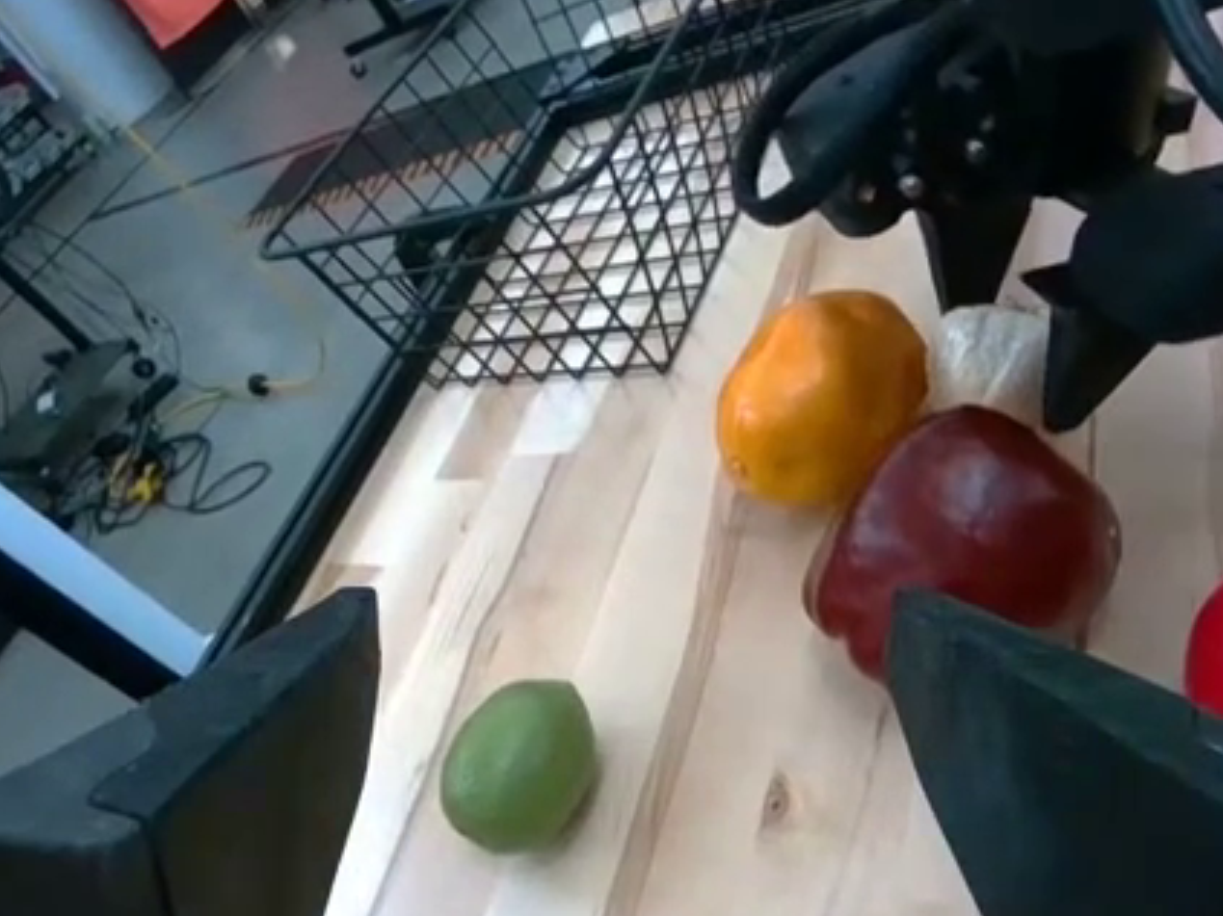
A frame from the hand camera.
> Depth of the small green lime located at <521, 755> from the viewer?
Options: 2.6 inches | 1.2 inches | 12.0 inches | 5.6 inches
12.0 inches
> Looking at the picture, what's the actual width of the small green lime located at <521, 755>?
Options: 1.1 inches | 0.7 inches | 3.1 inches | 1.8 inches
1.8 inches
